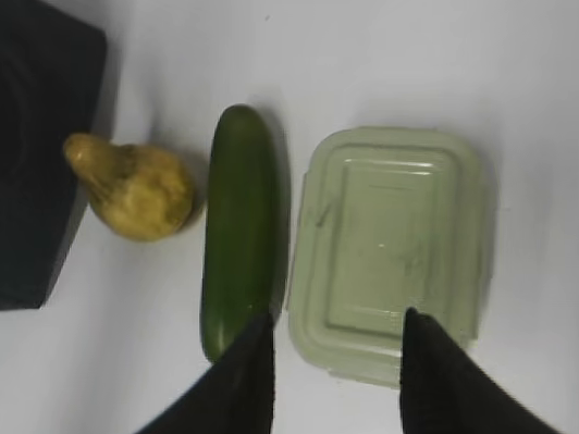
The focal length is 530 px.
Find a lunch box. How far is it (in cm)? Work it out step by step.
Pixel: (386, 253)
Opposite edges: (376, 384), (411, 129)
Span in the image = √((411 − 376)² + (384 − 129)²) = 257 px
Real span ≈ 14.8 cm
Distance = focal length × real span / span in the image = 530 × 14.8 / 257 = 30.5 cm
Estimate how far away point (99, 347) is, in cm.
40.4
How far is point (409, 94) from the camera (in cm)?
37.6
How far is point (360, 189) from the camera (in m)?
0.31
